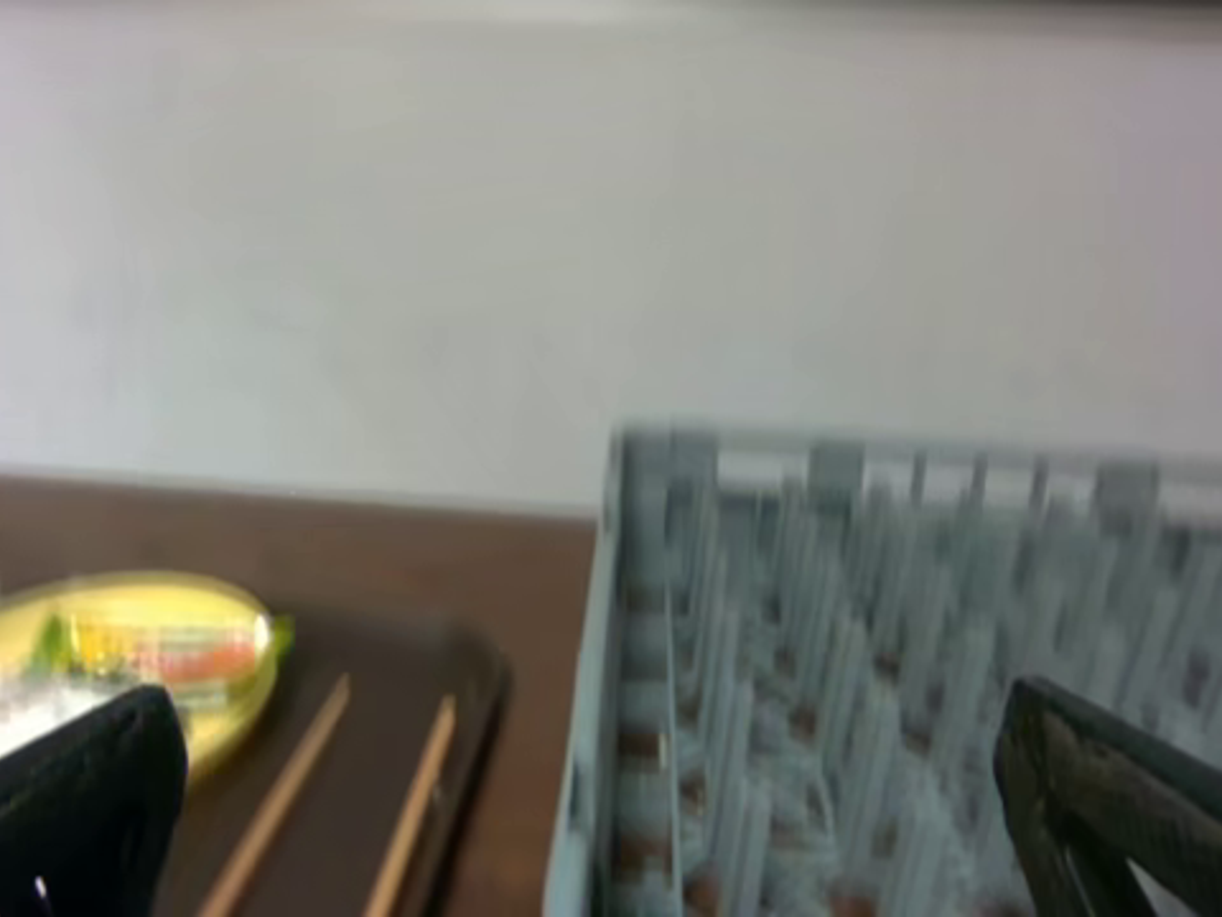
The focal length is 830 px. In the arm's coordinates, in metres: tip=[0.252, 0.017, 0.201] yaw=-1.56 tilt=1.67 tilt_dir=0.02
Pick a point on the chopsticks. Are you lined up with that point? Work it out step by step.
Chopsticks: at (286, 790)
Going straight down, the gripper lands: below the image
Offset right in the image ≈ -0.125 m
Offset up in the image ≈ 0.213 m
Image right, in the arm's axes = (cos(yaw), sin(yaw)) = (cos(-1.56), sin(-1.56)) = (0.011, -1.000)
Image up, in the arm's axes = (-sin(yaw), cos(yaw)) = (1.000, 0.011)
Move = offset right × image right + offset up × image up = -0.125 × (0.011, -1.000) + 0.213 × (1.000, 0.011) = (0.212, 0.127) m
Target = tip + move = (0.252, 0.017) + (0.212, 0.127) = (0.464, 0.144) m
Length of the move = √(0.212² + 0.127²) = 0.247 m
Lined up (within 0.02 m)? 0.247 ≥ 0.02, so no
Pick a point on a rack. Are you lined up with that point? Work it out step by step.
Rack: at (915, 666)
Going straight down, the gripper lands: below the image
Offset right in the image ≈ 0.180 m
Offset up in the image ≈ 0.299 m
Image right, in the arm's axes = (cos(yaw), sin(yaw)) = (cos(-1.56), sin(-1.56)) = (0.011, -1.000)
Image up, in the arm's axes = (-sin(yaw), cos(yaw)) = (1.000, 0.011)
Move = offset right × image right + offset up × image up = 0.180 × (0.011, -1.000) + 0.299 × (1.000, 0.011) = (0.301, -0.177) m
Target = tip + move = (0.252, 0.017) + (0.301, -0.177) = (0.553, -0.160) m
Length of the move = √(0.301² + (-0.177)²) = 0.349 m
Lined up (within 0.02 m)? 0.349 ≥ 0.02, so no
